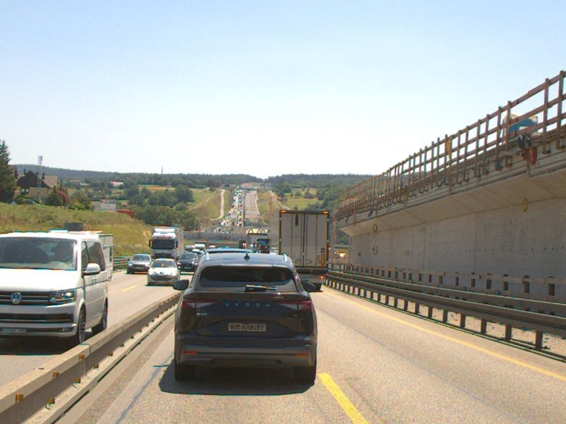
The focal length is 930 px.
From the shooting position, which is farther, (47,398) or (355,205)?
(355,205)

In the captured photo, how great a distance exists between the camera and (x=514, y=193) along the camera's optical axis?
31.3 metres

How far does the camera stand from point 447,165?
124 feet

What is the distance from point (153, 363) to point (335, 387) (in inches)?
135

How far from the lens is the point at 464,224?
3966 cm

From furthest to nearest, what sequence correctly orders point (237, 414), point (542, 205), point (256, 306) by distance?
point (542, 205) > point (256, 306) > point (237, 414)

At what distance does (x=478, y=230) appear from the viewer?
37.4m

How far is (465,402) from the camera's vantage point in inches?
407

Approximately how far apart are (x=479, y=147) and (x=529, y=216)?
335cm

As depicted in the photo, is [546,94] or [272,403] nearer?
[272,403]

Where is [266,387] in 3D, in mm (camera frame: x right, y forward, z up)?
(-197, 11262, -2052)

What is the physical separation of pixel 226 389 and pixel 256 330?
0.85 m

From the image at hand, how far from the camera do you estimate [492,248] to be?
3532 cm

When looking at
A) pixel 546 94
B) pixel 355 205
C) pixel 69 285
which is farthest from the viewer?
pixel 355 205

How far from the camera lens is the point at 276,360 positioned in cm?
1068

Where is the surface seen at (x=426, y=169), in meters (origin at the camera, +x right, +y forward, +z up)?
(6.50, 42.13, 1.82)

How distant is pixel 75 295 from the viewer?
626 inches

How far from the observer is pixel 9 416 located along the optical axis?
6873 mm

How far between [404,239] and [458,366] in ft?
131

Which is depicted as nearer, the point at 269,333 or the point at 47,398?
the point at 47,398

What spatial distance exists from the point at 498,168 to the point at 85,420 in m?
23.7

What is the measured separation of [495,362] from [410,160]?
31.7m

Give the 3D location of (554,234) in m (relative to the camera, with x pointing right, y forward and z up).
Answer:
(8.27, 28.44, -0.67)
